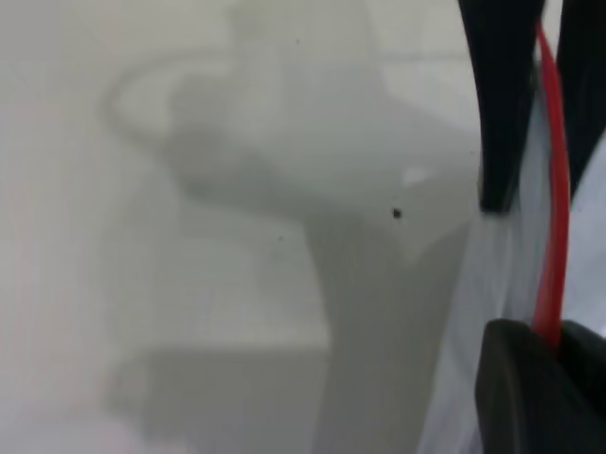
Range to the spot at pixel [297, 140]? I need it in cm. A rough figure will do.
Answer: 27 cm
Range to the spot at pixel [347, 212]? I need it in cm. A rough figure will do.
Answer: 27 cm
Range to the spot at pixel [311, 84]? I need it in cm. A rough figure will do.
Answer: 28 cm
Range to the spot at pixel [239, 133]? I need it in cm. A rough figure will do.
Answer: 27 cm
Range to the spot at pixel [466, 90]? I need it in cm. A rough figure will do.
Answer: 29 cm
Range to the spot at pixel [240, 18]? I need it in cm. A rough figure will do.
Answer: 28 cm
